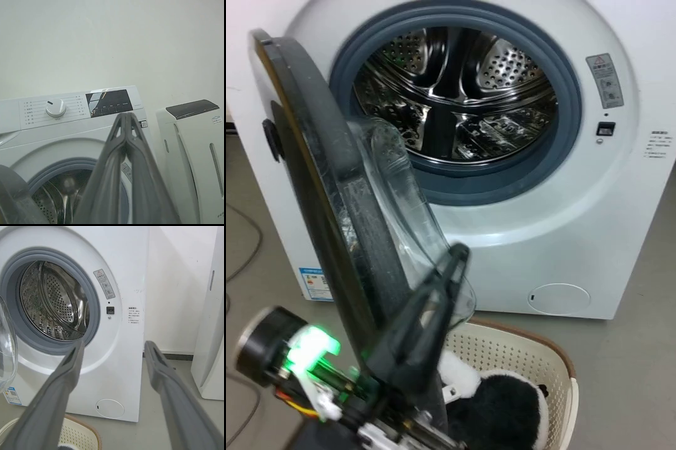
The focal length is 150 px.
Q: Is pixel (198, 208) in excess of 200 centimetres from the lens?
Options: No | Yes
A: No
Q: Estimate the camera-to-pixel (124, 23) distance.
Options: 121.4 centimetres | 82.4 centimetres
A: 121.4 centimetres
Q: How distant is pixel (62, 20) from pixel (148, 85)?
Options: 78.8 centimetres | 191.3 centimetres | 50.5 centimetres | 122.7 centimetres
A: 78.8 centimetres
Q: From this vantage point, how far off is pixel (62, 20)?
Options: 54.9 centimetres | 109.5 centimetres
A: 109.5 centimetres
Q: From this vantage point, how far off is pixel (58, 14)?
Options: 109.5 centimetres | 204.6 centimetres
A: 109.5 centimetres
